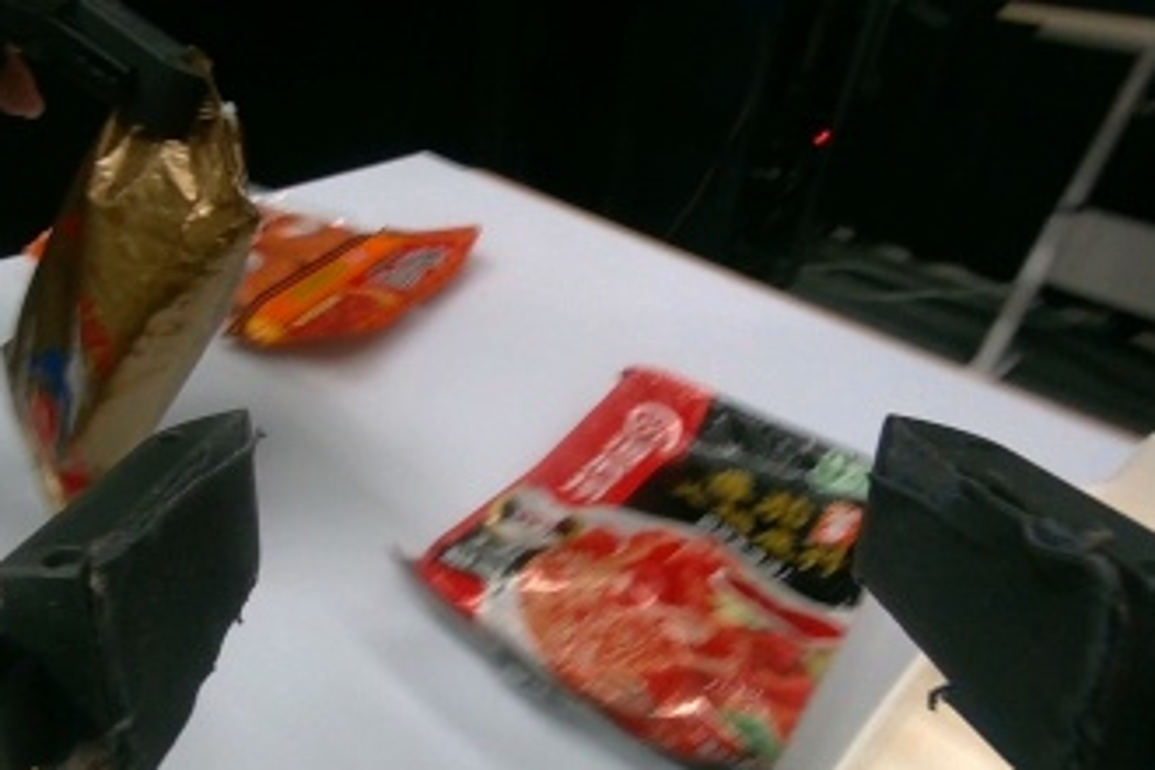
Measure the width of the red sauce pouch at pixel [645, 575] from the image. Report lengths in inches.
around 5.5 inches
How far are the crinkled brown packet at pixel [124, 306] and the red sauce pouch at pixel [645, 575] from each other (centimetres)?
around 20.2 centimetres
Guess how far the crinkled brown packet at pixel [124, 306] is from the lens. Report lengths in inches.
around 9.7 inches
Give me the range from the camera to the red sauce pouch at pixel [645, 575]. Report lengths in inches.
around 10.9 inches
